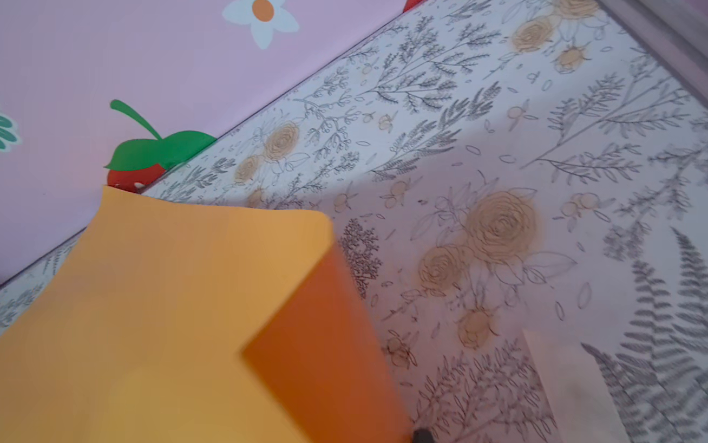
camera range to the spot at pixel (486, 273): 19.2 centimetres
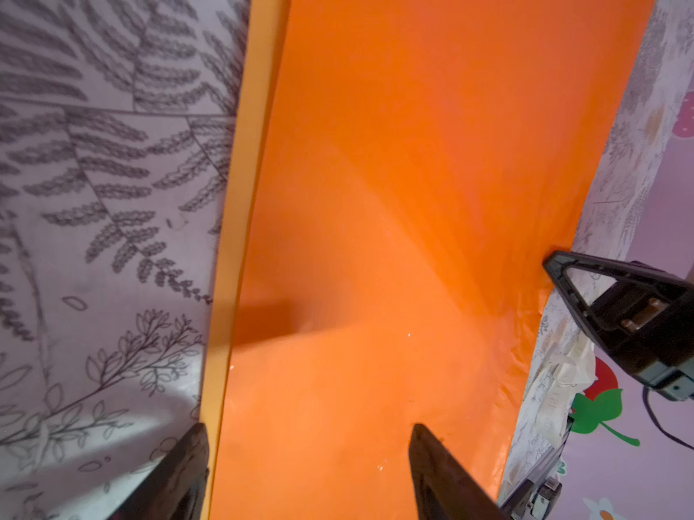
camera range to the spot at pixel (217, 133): 7.6 centimetres
